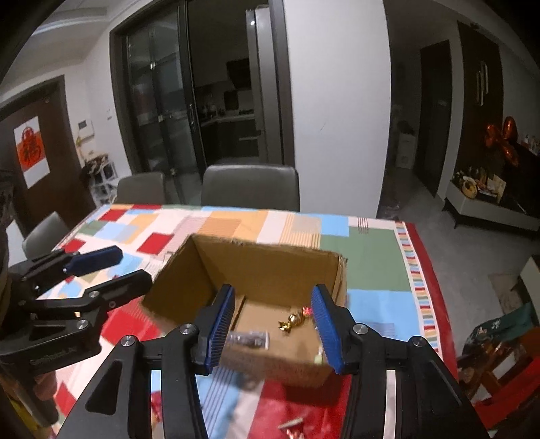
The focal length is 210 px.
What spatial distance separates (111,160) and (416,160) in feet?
13.354

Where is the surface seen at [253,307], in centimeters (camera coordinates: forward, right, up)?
(35.5, -3.1, -15.9)

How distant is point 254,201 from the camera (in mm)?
708

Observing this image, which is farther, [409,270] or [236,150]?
[236,150]

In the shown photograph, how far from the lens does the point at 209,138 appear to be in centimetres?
335.9

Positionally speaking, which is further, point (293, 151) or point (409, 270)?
point (293, 151)

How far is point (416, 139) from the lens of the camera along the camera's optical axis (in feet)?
8.242

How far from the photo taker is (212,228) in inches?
23.46

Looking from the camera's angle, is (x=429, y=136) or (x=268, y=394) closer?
(x=268, y=394)

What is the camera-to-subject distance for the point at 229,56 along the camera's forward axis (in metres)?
2.624

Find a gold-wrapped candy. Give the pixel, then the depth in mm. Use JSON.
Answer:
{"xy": [291, 321], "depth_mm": 312}

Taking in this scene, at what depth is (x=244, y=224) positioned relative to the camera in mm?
597

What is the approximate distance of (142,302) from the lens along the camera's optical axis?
0.206 metres

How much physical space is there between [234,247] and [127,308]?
0.321m

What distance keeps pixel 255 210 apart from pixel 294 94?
85.7 centimetres

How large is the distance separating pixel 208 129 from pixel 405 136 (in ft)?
10.479

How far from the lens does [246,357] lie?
171 millimetres

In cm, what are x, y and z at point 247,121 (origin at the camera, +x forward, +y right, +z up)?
(309.8, -36.1, 158.4)
